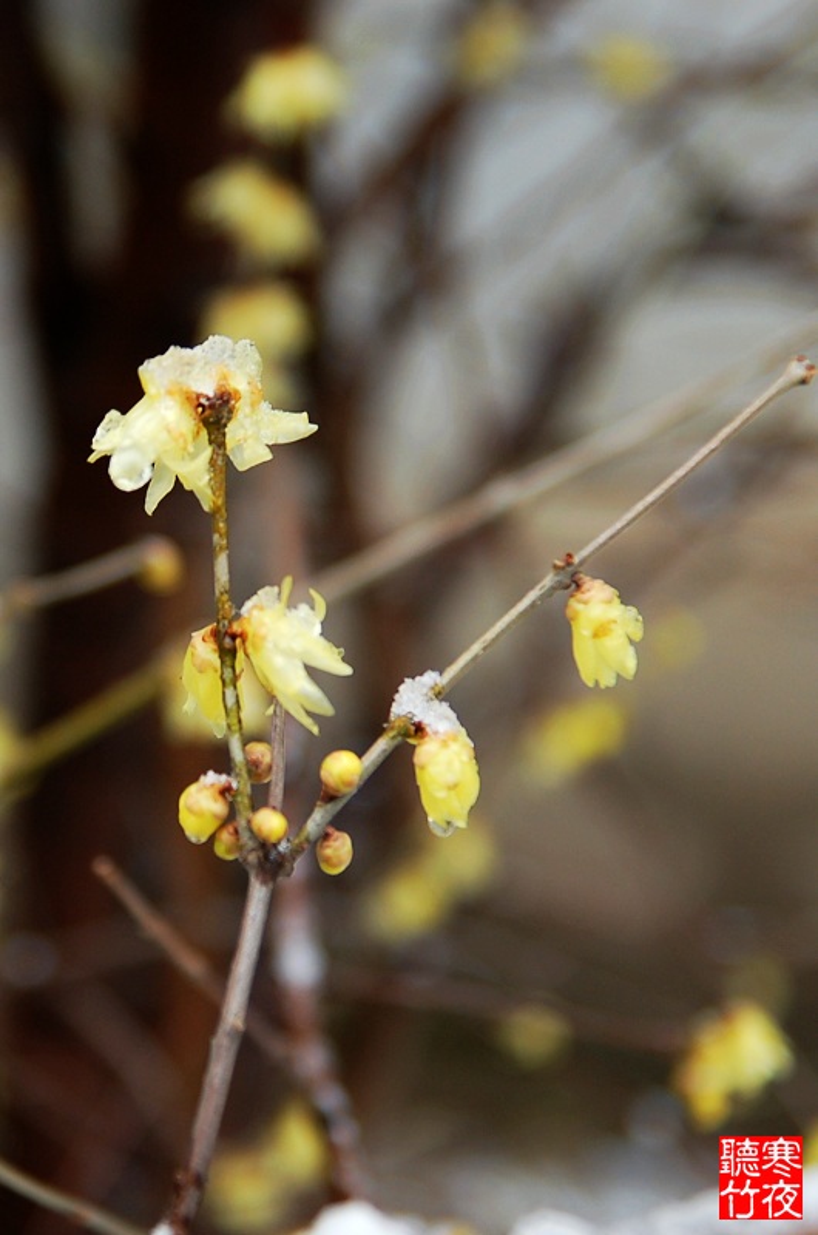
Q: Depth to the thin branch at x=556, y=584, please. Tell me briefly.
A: Around 24.1 cm.
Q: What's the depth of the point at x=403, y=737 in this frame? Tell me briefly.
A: Maybe 23.5 cm.
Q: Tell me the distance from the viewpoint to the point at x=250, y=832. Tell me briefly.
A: The point at x=250, y=832 sits about 22.9 cm away.
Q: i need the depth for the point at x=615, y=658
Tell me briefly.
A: I'd say 24.7 cm.
